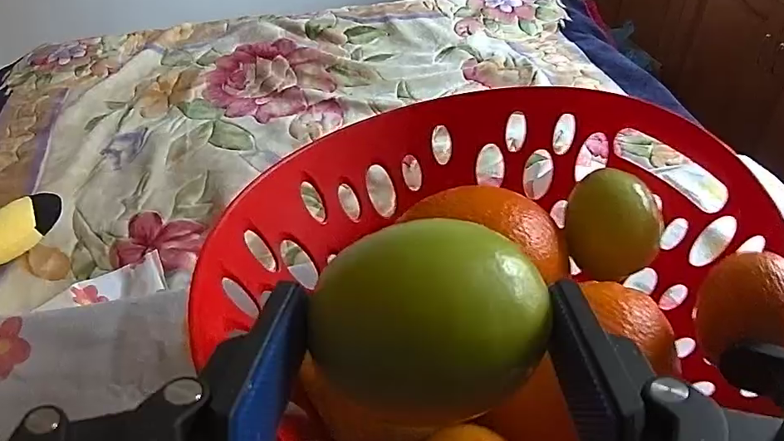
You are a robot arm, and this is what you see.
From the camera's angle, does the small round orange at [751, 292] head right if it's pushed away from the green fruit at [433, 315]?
yes
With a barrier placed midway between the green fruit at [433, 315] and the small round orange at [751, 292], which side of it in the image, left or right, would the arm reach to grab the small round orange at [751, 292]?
right
